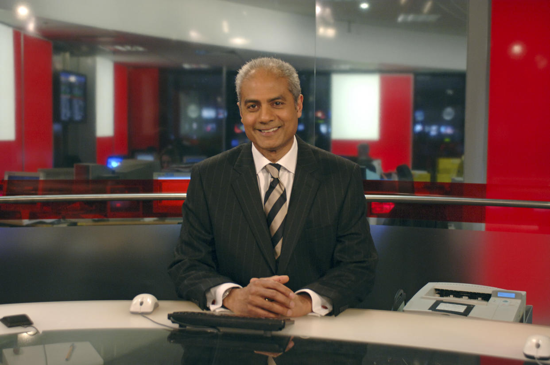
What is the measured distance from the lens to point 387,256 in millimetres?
3045

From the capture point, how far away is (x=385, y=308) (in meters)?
3.07

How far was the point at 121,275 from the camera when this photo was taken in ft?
9.82

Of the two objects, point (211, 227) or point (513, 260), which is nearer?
point (211, 227)

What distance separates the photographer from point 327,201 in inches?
60.8

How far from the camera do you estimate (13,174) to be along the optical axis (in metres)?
3.56

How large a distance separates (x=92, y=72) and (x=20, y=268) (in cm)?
200

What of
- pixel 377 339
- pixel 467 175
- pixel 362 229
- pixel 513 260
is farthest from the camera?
pixel 467 175

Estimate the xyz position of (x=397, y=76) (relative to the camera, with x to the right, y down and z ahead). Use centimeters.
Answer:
(98, -86, 397)

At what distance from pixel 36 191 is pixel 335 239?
2.62 metres

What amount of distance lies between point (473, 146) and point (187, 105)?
7.76 ft

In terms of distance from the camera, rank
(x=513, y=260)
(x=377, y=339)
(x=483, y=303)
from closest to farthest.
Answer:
1. (x=377, y=339)
2. (x=483, y=303)
3. (x=513, y=260)

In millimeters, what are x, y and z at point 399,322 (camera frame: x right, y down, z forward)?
(302, 341, 1195)

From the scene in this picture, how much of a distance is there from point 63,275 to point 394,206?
209cm

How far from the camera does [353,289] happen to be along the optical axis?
138cm

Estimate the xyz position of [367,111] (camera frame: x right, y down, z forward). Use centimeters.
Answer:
(76, -58, 404)

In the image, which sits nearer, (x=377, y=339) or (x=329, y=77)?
(x=377, y=339)

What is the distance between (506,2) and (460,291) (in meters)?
2.38

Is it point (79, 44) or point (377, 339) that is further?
point (79, 44)

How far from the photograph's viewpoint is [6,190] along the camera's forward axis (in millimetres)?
3479

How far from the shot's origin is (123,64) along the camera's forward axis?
4.30m

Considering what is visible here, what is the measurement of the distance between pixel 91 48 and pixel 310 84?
6.21 ft

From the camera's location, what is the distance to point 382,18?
3.89 m
